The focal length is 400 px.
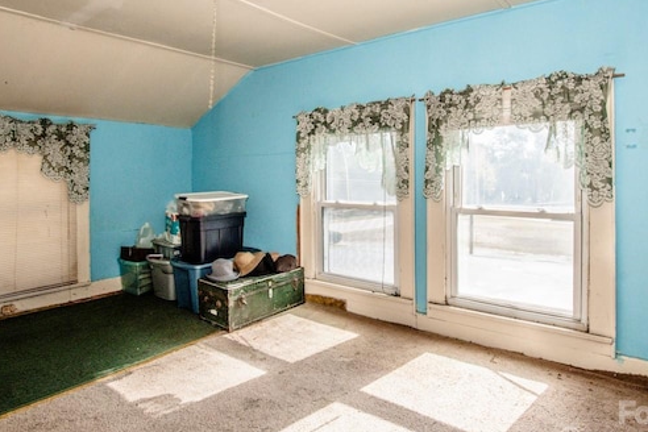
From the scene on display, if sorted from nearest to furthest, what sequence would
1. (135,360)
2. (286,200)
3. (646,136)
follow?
1. (646,136)
2. (135,360)
3. (286,200)

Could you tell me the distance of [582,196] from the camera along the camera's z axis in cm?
269

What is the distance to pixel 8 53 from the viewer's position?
333cm

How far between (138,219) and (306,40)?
3.03m

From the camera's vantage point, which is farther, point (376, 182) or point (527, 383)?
point (376, 182)

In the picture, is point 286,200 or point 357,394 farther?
point 286,200

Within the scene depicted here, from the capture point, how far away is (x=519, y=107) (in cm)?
283

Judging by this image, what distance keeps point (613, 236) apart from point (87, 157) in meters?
4.95

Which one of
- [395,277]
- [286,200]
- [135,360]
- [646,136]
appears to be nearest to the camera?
[646,136]

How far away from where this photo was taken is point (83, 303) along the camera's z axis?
4478 mm

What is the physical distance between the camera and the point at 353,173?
12.9 ft

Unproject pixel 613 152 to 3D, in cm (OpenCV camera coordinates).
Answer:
(187, -42, 254)

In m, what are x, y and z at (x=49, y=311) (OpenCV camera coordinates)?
(-2.79, 0.96, 4.22)

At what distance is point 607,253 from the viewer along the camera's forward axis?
261cm

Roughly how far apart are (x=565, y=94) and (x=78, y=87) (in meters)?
4.29

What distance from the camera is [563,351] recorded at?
2.82 m

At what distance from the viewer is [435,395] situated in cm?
249

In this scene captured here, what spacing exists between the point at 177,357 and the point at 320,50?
9.95ft

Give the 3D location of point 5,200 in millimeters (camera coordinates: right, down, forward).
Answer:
(-3156, -159, 4081)

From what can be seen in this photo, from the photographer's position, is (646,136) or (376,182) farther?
(376,182)

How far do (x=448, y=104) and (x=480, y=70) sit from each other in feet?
1.14

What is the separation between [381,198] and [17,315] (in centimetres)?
374

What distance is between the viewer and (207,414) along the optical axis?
7.73 ft
